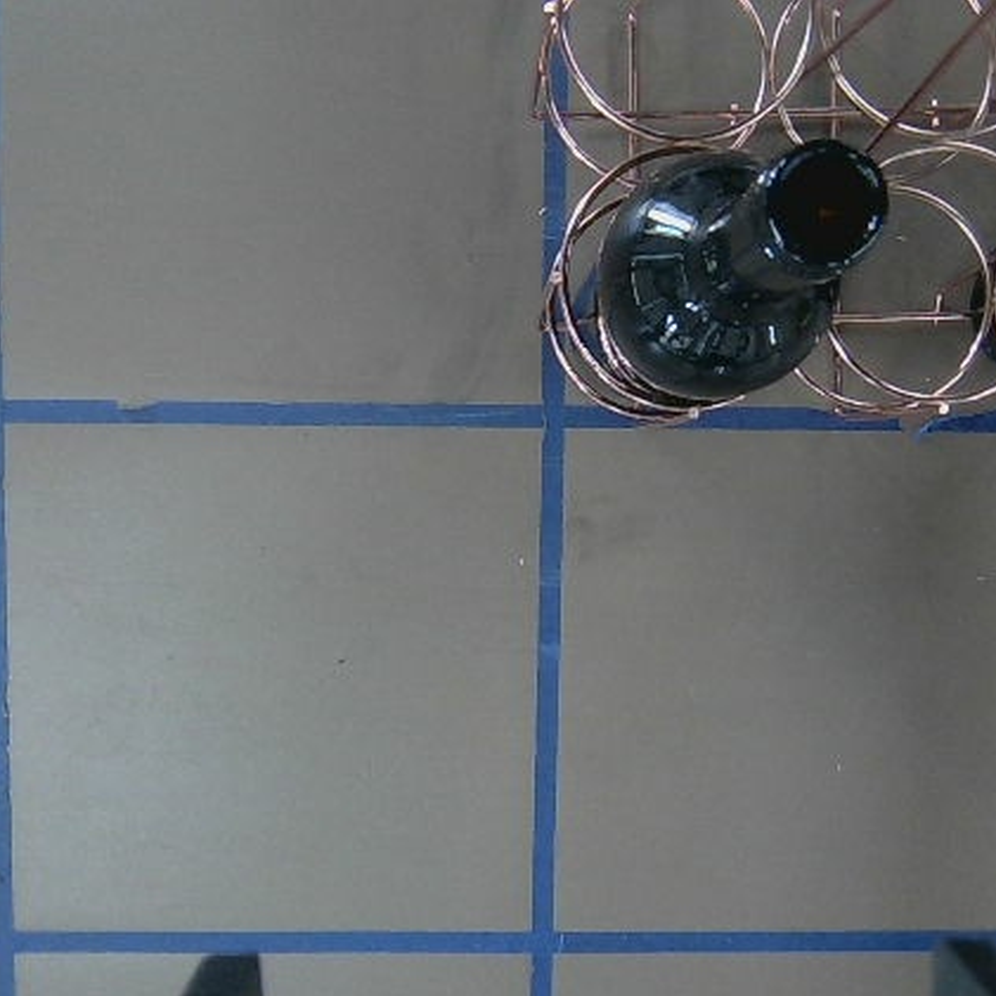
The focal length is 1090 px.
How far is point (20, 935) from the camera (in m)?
0.494
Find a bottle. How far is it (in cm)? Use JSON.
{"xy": [727, 251], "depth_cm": 26.8}
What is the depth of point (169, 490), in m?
0.479
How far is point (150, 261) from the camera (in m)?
0.470
